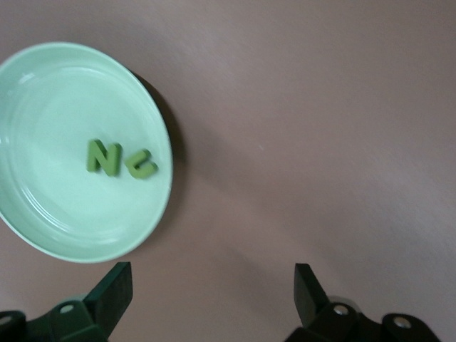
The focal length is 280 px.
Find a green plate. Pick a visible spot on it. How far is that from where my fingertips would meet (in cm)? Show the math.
Where the fingertips would meet: pixel (212, 278), depth ≈ 16.4 cm
Green plate: pixel (57, 99), depth ≈ 26.2 cm
Forward = object depth - fingertip depth = 26.2 - 16.4 = 9.8 cm
Right of the fingertips ≈ -15.5 cm
Down from the fingertips ≈ -13.4 cm
Straight-line distance = √(forward² + right² + down²) = √(9.8² + (-15.5)² + (-13.4)²) = 22.7 cm
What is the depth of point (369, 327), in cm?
10.1
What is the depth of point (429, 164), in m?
0.224
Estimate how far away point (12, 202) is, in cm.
27.7
